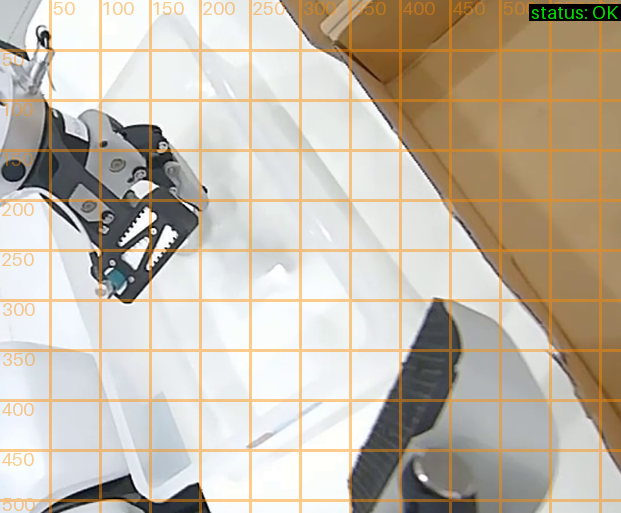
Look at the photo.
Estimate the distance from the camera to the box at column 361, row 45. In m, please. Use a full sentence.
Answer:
Relative to the camera, the box at column 361, row 45 sits at a depth of 0.362m.
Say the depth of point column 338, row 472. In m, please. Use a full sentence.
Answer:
The estimated depth of point column 338, row 472 from the camera is 0.368m.
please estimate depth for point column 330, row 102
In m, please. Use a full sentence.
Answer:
The distance from the camera to point column 330, row 102 comes out to 0.428m.
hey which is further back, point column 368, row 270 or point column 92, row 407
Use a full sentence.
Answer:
Of point column 368, row 270 and point column 92, row 407, the one with the larger depth is point column 92, row 407.
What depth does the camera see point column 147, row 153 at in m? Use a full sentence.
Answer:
As far as I can tell, point column 147, row 153 is 0.379m from the camera.
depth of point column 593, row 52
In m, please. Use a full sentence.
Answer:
In this image, the depth of point column 593, row 52 is roughly 0.339m.
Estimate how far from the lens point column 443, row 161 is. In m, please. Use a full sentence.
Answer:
In this image, the depth of point column 443, row 161 is roughly 0.370m.
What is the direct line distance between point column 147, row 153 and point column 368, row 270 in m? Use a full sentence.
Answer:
The estimated distance from point column 368, row 270 to point column 147, row 153 is 0.174m.
